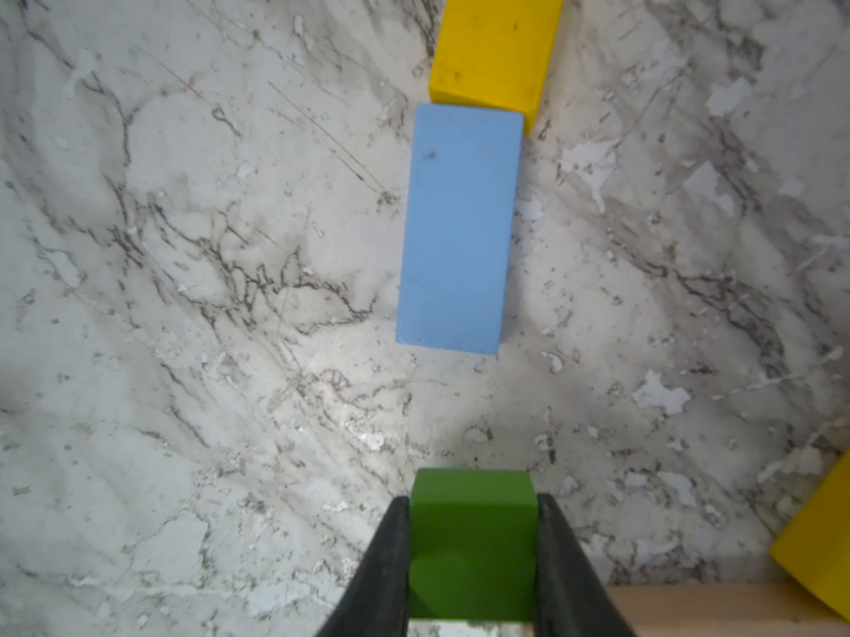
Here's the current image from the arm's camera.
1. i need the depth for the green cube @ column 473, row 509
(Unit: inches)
around 3.2 in
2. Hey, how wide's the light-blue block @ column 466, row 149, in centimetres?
around 2.8 cm
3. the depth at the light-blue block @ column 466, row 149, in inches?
around 3.7 in
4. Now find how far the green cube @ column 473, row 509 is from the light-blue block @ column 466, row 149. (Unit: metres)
around 0.083 m
